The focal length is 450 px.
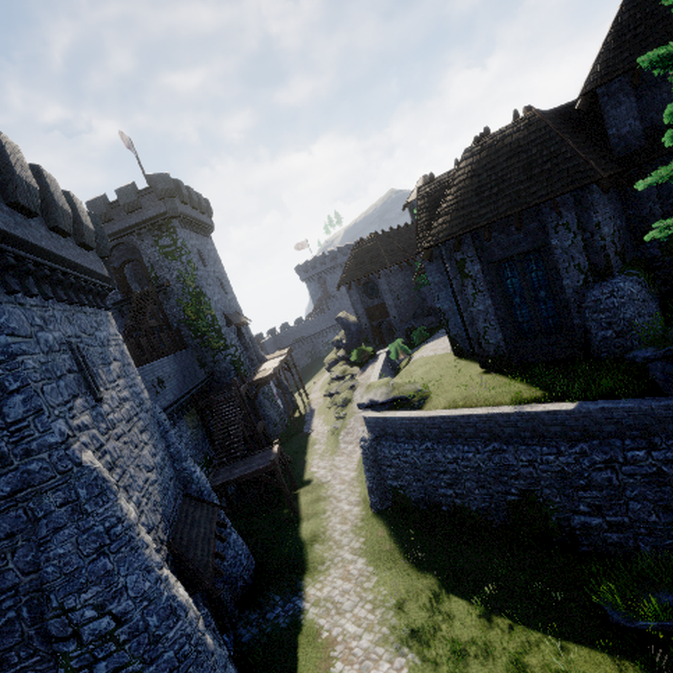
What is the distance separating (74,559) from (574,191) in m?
17.9

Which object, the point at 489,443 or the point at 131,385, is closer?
the point at 489,443

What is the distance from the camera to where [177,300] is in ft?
118

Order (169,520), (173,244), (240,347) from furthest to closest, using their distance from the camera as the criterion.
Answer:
1. (240,347)
2. (173,244)
3. (169,520)

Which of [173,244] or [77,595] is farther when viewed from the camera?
[173,244]

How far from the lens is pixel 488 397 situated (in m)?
16.5

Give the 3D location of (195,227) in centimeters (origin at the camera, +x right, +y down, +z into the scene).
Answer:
(-1252, -951, 4037)

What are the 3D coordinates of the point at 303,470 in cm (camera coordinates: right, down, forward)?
(-219, 884, 2863)

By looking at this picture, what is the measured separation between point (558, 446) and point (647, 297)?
20.0 ft

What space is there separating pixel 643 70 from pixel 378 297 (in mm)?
28097

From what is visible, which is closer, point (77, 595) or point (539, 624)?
point (77, 595)

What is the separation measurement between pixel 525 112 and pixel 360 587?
18856 millimetres

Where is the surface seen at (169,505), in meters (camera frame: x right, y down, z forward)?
(-5.84, 5.92, 15.13)

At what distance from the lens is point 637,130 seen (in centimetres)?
1613

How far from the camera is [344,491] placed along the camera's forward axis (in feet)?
77.5

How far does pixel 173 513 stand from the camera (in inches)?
598

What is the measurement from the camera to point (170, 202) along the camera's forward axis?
3518cm

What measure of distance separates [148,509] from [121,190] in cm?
2894

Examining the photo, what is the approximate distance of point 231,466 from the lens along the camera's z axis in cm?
2474

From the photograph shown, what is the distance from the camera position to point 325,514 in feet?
72.3

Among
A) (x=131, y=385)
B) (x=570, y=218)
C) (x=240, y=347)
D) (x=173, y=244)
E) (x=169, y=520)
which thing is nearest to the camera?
(x=169, y=520)

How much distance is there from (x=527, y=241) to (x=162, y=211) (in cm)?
2806

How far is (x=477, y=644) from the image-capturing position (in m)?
11.8
